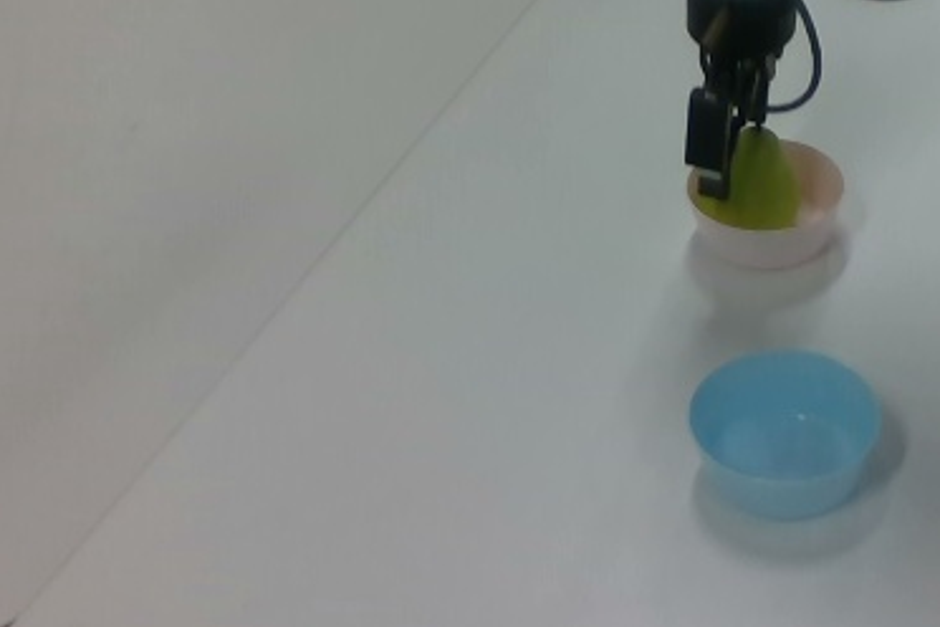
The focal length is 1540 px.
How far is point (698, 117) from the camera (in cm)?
100.2
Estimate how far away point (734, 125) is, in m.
1.035
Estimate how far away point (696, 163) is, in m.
1.025
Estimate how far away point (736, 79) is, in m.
1.014
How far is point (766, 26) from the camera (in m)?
0.989
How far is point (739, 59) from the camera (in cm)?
100.2
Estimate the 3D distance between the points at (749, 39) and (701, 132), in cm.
6.9
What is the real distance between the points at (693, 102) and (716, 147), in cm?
3.5
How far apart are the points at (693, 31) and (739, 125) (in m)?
0.072
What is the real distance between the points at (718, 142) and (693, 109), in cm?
2.8
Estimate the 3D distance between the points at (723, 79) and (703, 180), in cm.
7.6
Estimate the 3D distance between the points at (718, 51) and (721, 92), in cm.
2.6
